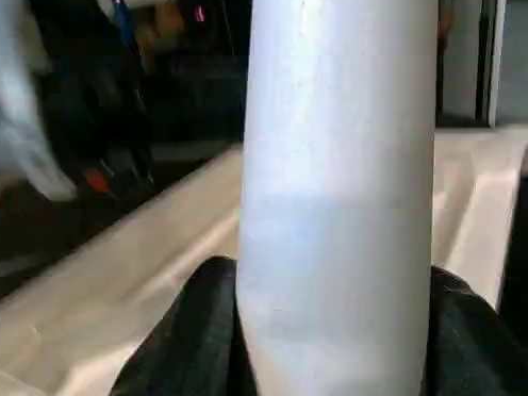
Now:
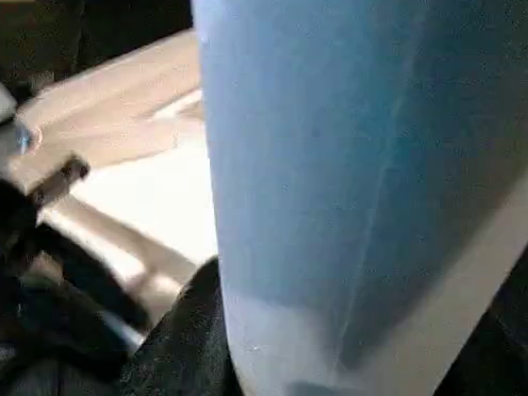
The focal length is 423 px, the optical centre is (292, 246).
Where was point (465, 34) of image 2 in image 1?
out of view
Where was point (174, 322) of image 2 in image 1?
on the gripper
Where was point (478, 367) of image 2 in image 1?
on the gripper
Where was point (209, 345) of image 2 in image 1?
on the gripper
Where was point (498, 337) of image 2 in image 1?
on the gripper
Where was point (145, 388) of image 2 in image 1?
on the gripper
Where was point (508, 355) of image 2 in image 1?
on the gripper
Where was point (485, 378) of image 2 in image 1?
on the gripper
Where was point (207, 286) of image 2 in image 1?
on the gripper
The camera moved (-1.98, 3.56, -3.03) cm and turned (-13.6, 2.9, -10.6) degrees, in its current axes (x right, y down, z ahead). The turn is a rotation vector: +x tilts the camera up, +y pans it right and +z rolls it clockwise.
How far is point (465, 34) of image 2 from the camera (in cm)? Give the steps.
In image 1: out of view, so can't triangulate
Depth by eye ≈ 3.5 cm
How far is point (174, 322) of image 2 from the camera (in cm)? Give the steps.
In image 1: it moves with the camera, so can't triangulate
Depth by eye ≈ 7.2 cm
